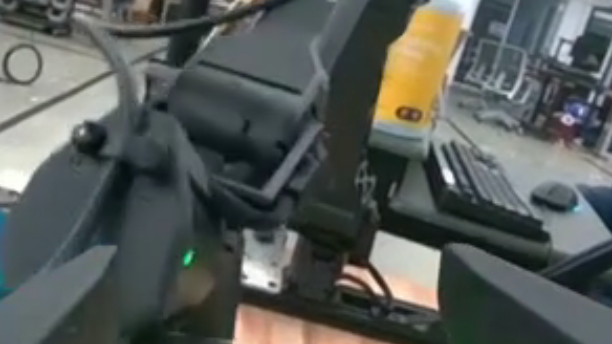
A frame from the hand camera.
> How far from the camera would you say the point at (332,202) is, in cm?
That's 65.9 cm.
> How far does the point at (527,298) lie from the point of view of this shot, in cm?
Looks like 8.9 cm.
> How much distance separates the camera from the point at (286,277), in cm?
It's 73.2 cm away.
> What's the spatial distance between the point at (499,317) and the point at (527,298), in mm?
My estimate is 5 mm.
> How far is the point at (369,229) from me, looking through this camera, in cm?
75.1 cm.
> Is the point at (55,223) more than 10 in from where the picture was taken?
No
